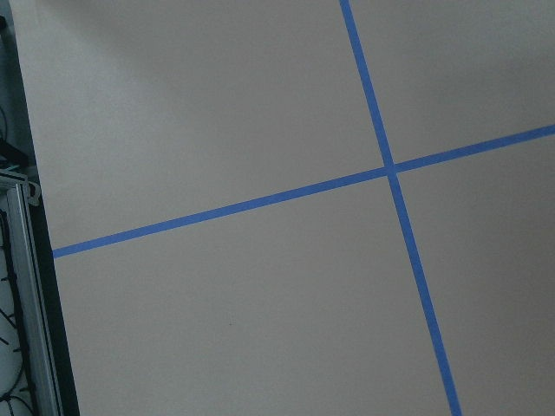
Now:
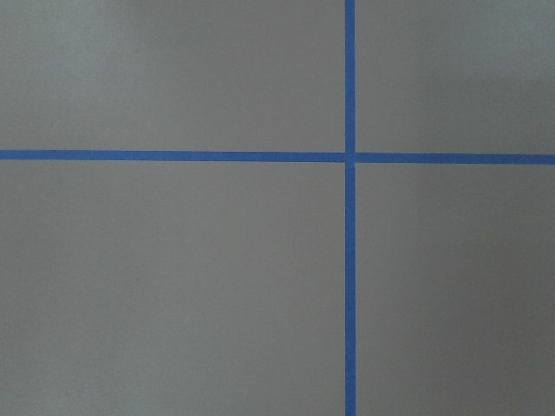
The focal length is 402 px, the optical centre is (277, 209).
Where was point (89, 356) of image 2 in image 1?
[206, 401]
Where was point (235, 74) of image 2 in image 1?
[269, 124]
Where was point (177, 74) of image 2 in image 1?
[219, 137]
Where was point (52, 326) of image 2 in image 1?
[168, 382]
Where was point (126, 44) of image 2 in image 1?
[170, 124]
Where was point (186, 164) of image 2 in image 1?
[246, 213]
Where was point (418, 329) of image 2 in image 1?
[495, 310]
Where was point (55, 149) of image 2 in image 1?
[133, 228]
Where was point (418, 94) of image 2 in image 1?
[437, 97]
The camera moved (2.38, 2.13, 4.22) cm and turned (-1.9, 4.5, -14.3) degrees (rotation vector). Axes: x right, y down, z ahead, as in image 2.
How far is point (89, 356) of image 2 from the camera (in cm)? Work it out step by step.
Same point in image 1: (206, 401)
Lens distortion: small
With the camera's turn undone = (206, 401) rotated by (1.9, -4.5, 14.3) degrees = (130, 362)
Disparity in x = 130 - 89 = 41 px
Pixels from centre = 130 - 277 = -147 px
Depth = (focal length · move right - pixels from centre · move ahead) / disparity = (402 · 2.38 - (-147) · 4.22) / 41 = (956.76 - (-620.34)) / 41 = 1577.1 / 41 = 38.5 cm
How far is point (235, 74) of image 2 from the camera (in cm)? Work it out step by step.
Same point in image 1: (269, 124)
Lens distortion: small
With the camera's turn undone = (269, 124) rotated by (1.9, -4.5, 14.3) degrees = (261, 107)
Disparity in y = 107 - 74 = 33 px
Pixels from centre = 107 - 209 = -102 px
Depth = (focal length · move down - pixels from centre · move ahead) / disparity = (402 · 2.13 - (-102) · 4.22) / 33 = (856.26 - (-430.44)) / 33 = 1286.7 / 33 = 39.0 cm
